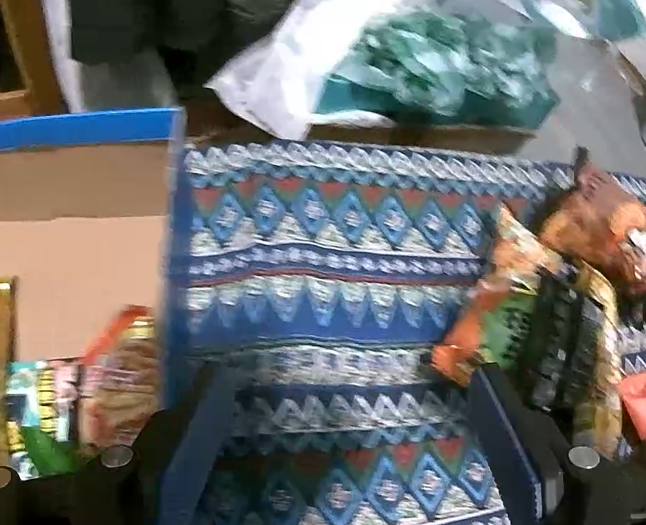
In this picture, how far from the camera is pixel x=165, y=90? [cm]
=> Approximately 71.9 cm
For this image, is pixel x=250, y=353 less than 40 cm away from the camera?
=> Yep
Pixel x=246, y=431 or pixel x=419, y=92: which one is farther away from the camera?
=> Pixel x=419, y=92
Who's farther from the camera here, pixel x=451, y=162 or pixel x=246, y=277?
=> Pixel x=451, y=162
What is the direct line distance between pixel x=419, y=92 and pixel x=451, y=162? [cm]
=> Approximately 9.4 cm
